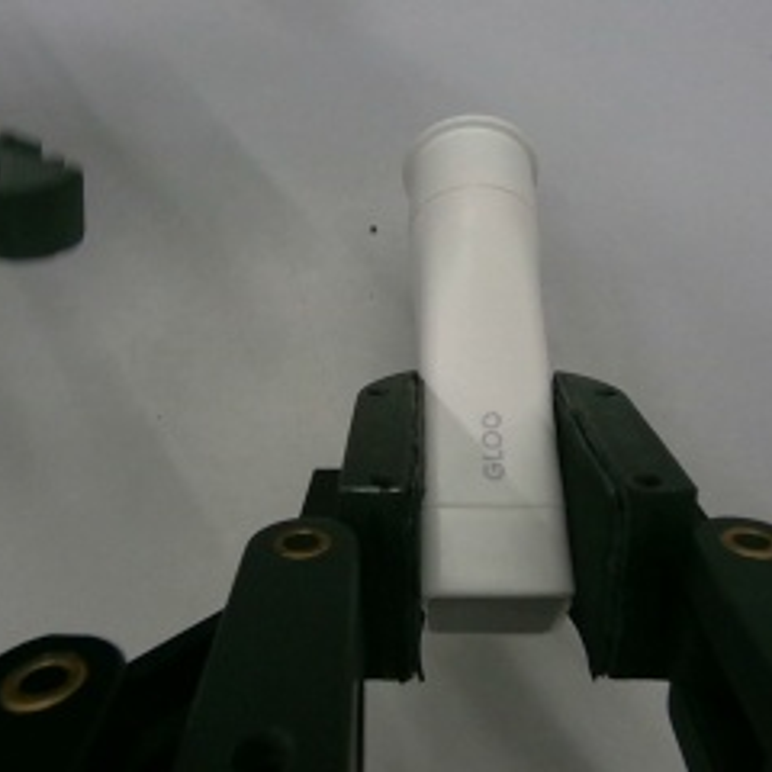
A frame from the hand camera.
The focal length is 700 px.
Say the depth of the white tube. I need it in inches. Tell me briefly.
Somewhere near 3 inches.
